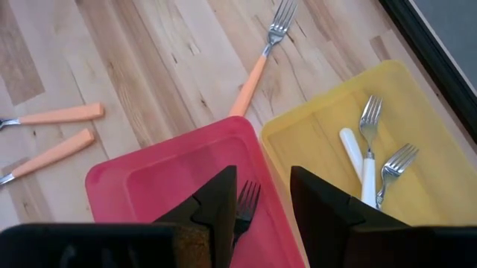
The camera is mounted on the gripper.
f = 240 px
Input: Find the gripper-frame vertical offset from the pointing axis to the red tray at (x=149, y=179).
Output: Move the gripper 10.6 cm down.
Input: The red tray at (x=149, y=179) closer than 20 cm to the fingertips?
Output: No.
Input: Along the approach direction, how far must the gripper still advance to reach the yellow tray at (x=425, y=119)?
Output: 21.0 cm along the approach axis.
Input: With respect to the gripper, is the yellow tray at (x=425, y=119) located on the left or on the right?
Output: Should be right.
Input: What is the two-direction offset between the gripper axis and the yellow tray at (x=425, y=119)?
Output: It's 23.3 cm right and 3.6 cm down.
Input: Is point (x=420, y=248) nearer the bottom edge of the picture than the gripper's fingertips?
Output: Yes.
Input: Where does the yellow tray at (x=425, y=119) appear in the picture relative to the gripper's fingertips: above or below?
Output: In the picture, the yellow tray at (x=425, y=119) is above the gripper's fingertips.
